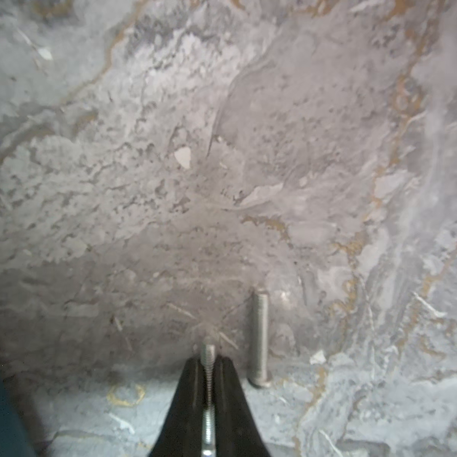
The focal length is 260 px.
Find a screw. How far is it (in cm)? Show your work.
Pixel: (259, 376)
Edge pixels: (259, 290), (259, 387)
Span in the image = 387 − 290 = 97 px
Actual span ≈ 3.8 cm
Depth = focal length × actual span / span in the image = 260 × 3.8 / 97 = 10.2 cm
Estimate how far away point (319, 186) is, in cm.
8.5
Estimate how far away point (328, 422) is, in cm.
10.7
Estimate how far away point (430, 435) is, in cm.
11.2
